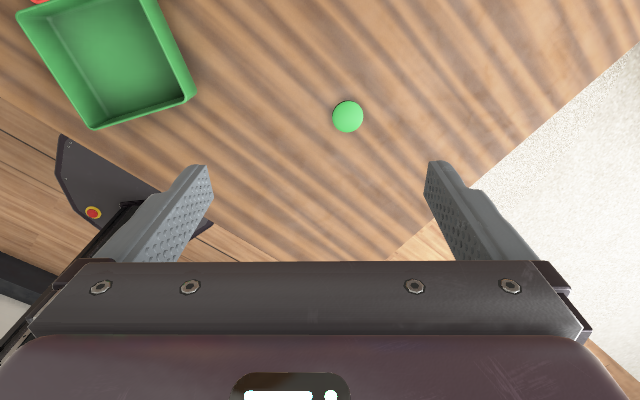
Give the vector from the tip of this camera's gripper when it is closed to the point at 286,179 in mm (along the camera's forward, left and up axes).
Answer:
(330, 51, 21)

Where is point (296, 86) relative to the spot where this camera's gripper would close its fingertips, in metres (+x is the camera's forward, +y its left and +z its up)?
(0.263, 0.030, 0.142)

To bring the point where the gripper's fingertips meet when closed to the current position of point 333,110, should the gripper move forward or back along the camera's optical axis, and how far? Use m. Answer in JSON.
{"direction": "forward", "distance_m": 0.281}

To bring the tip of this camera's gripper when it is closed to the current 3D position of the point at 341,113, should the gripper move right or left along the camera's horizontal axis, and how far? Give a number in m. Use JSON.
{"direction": "right", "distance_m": 0.032}

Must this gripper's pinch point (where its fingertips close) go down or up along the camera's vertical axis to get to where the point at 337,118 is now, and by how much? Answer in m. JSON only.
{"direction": "up", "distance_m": 0.104}

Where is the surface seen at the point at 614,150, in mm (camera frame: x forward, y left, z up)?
(1383, -1287, 216)

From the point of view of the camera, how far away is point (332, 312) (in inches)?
2.55

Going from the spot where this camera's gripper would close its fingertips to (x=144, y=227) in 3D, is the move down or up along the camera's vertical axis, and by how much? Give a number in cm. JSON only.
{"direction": "down", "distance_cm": 2.0}

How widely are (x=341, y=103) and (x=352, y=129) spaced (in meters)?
0.04

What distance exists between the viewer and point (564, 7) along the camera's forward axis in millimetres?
405

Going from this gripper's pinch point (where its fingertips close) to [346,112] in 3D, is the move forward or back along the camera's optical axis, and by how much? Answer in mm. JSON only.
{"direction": "forward", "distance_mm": 278}

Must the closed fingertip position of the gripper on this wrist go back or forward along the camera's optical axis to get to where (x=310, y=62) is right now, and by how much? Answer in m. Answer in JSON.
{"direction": "forward", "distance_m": 0.250}

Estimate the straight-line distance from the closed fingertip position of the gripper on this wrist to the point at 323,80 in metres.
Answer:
0.30

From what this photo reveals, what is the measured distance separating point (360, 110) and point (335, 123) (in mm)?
39

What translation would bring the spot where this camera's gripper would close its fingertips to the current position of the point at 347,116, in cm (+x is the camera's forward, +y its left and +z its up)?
(28.0, -4.0, 10.7)

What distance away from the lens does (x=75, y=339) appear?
2.40 inches

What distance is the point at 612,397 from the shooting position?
1.93 inches

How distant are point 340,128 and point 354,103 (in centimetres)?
3.9

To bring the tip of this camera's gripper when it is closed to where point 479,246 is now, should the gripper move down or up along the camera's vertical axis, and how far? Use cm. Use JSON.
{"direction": "down", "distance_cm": 2.6}

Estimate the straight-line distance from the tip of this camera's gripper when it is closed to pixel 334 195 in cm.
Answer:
35.1
